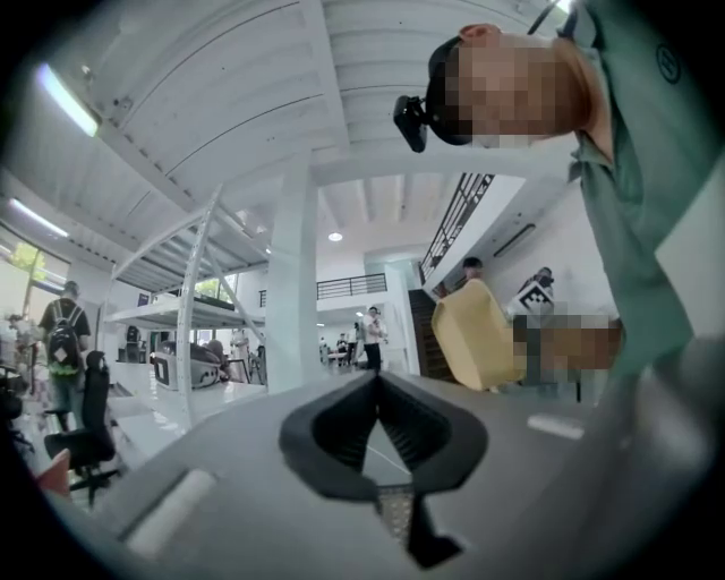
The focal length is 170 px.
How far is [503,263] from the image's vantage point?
342.8cm

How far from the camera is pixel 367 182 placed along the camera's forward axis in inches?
168.69

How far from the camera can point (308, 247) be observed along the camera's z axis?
108.3 cm

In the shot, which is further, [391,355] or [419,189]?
[419,189]

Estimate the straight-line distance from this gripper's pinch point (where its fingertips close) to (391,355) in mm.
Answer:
3133

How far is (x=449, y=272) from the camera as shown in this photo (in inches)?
162.37

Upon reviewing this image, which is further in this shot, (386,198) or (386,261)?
(386,261)

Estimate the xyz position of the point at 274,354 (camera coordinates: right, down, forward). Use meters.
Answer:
(-0.505, 0.343, 0.801)

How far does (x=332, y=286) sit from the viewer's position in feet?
20.482

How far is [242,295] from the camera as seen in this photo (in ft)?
17.437

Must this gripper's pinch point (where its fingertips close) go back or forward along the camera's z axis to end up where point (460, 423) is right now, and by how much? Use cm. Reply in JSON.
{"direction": "back", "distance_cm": 5.9}

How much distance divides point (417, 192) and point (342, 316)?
4.929 m

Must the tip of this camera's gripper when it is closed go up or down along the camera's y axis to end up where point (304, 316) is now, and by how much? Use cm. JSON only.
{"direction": "down", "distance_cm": 10.0}

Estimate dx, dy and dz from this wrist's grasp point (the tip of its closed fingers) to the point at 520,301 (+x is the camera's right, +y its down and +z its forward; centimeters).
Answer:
(23.0, -3.2, 11.3)

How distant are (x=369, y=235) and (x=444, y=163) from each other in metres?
5.128

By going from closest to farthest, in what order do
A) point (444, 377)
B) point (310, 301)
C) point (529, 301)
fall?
point (529, 301) < point (310, 301) < point (444, 377)

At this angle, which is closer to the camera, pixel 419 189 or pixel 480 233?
pixel 480 233

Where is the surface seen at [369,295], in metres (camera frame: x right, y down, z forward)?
(-0.038, 0.225, 6.047)

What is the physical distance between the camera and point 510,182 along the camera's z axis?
170.6 cm

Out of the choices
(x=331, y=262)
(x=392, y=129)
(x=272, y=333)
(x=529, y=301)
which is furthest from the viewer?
(x=331, y=262)

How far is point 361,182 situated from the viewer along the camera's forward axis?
14.005 ft

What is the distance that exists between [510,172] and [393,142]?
1319mm

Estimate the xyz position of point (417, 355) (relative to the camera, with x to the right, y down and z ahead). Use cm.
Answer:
(73.4, 105.3, 257.1)

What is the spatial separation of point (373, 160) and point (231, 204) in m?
1.459

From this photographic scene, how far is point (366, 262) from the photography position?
21.462 ft

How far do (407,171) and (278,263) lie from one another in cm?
136.9

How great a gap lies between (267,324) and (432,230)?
21.433 feet
